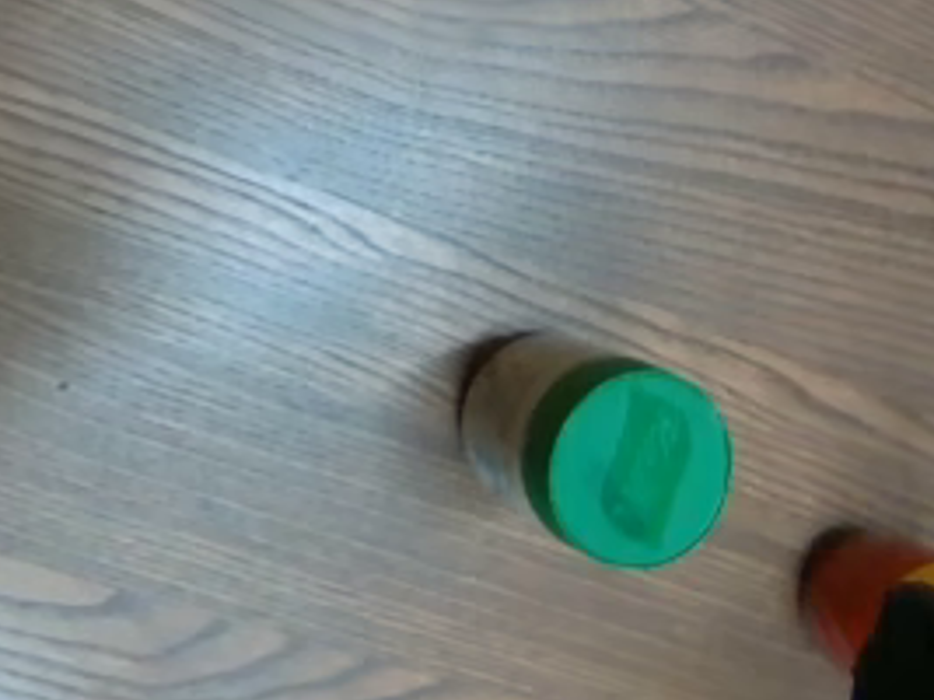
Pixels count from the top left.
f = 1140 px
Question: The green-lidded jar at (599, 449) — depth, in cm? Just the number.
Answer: 36.1

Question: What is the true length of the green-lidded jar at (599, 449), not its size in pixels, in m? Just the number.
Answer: 0.098

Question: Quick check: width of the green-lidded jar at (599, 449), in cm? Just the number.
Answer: 5.9

